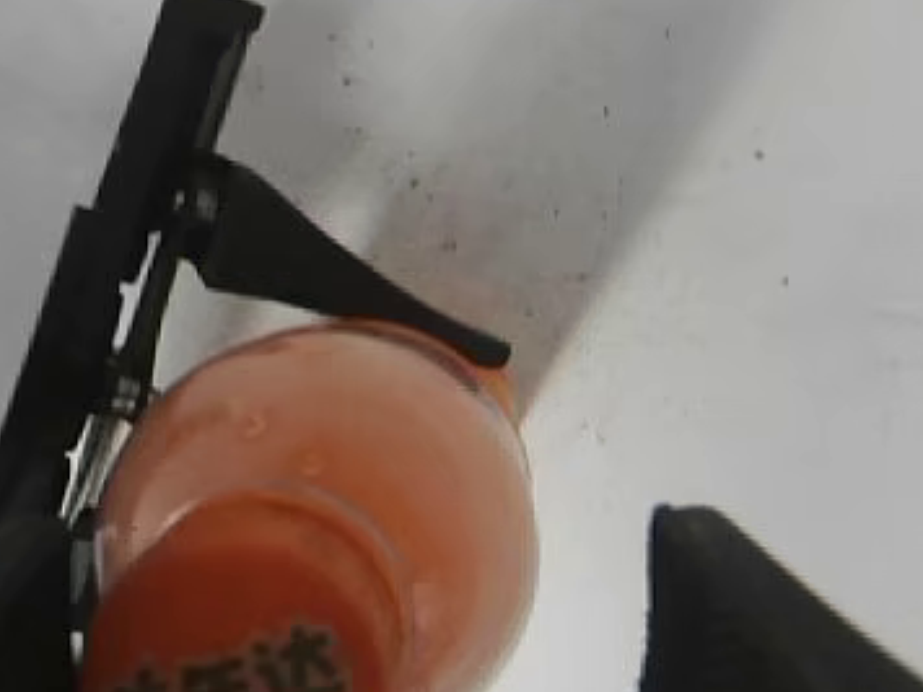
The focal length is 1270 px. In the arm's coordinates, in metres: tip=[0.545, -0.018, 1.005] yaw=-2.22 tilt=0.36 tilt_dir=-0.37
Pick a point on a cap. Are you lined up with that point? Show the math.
Cap: pixel (232, 682)
Where the gripper would land: (367, 615)
Offset right in the picture ≈ -0.011 m
Offset up in the picture ≈ -0.002 m
Picture right, in the arm's axes = (cos(yaw), sin(yaw)) = (cos(-2.22), sin(-2.22)) = (-0.605, -0.797)
Picture up, in the arm's axes = (-sin(yaw), cos(yaw)) = (0.797, -0.605)
Move = offset right · picture right + offset up · picture up = -0.011 · (-0.605, -0.797) + (-0.002) · (0.797, -0.605) = (0.005, 0.010) m
Goal = tip + move = (0.545, -0.018) + (0.005, 0.010) = (0.550, -0.008) m
Length of the move = √(0.005² + 0.010²) = 0.011 m
Lined up (within 0.02 m)? 0.011 < 0.02, so yes
